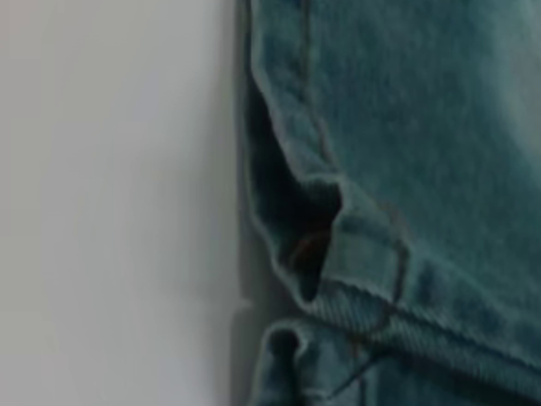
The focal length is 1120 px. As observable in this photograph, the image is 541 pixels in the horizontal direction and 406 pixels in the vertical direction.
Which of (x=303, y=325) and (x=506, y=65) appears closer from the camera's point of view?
(x=303, y=325)

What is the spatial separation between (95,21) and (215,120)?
30mm

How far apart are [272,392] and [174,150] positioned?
5.0cm

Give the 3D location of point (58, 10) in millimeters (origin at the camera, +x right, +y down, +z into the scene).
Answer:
(-38, -35, 208)

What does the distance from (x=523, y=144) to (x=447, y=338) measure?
0.288 ft

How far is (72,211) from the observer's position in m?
0.20

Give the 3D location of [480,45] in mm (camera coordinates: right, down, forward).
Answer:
(53, -40, 280)

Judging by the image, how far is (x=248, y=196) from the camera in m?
0.22

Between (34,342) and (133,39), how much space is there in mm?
63

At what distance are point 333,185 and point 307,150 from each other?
0.039ft

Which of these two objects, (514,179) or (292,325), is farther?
(514,179)

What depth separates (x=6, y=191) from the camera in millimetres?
191

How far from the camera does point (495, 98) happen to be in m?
0.28

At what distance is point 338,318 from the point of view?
0.20 metres

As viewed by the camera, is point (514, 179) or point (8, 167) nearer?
point (8, 167)

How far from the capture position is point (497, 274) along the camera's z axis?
0.24 m

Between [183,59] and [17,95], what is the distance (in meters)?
0.04

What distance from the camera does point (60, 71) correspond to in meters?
0.20

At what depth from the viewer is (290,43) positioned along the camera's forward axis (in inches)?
9.29

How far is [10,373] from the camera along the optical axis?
0.18 m

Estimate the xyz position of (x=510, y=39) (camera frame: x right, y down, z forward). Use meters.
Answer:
(0.062, -0.043, 0.289)
